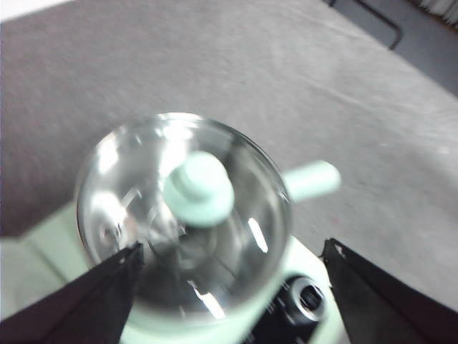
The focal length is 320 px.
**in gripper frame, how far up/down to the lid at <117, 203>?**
Down by 3.3 cm

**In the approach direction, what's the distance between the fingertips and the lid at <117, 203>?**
10.7 cm

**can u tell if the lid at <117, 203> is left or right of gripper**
Left

